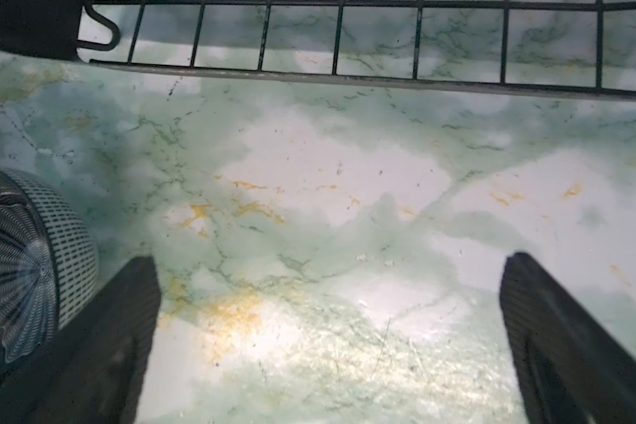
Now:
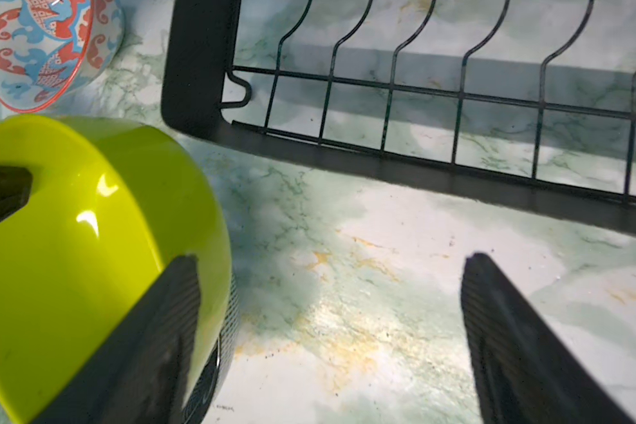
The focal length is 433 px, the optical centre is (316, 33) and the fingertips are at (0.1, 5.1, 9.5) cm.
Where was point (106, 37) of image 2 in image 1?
out of view
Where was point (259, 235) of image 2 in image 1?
[127, 197]
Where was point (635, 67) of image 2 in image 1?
out of view
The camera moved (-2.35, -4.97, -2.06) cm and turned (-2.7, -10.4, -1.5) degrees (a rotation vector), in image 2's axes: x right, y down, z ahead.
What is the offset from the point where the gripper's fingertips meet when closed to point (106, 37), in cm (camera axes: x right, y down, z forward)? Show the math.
Same point in image 1: out of view, so can't triangulate
Estimated depth ≈ 30.3 cm
Right of the camera = (x - centre x) · depth / focal length = (106 - 316) · 30.3 / 433 = -14.7 cm
Down from the camera = (y - centre y) · depth / focal length = (37 - 33) · 30.3 / 433 = 0.3 cm
From the fingertips = (right, down, depth) - fingertips = (-14.7, 0.3, 30.3) - (0.1, 5.1, 9.5) = (-14.8, -4.8, 20.8) cm
If I closed now, would that point be between the fingertips? no
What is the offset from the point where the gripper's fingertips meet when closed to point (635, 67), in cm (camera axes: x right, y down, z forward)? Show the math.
Same point in image 1: out of view, so can't triangulate
Estimated depth ≈ 20.4 cm
Right of the camera = (x - centre x) · depth / focal length = (635 - 316) · 20.4 / 433 = 15.0 cm
Down from the camera = (y - centre y) · depth / focal length = (67 - 33) · 20.4 / 433 = 1.6 cm
From the fingertips = (right, down, depth) - fingertips = (15.0, 1.6, 20.4) - (0.1, 5.1, 9.5) = (14.9, -3.5, 10.9) cm
If I closed now, would that point be between the fingertips? no
